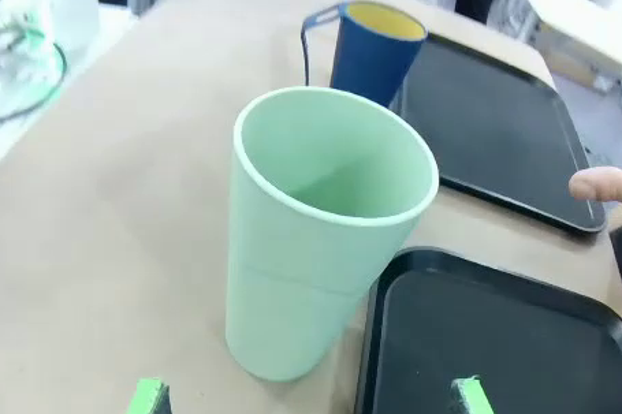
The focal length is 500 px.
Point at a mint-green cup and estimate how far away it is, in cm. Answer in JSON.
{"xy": [334, 176], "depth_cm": 25.9}
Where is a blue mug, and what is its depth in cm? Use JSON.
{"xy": [380, 40], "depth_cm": 37.9}
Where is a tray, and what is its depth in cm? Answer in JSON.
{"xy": [555, 361], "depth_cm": 36.1}
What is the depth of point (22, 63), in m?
0.645
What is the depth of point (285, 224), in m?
0.180
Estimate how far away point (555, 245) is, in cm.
45.6
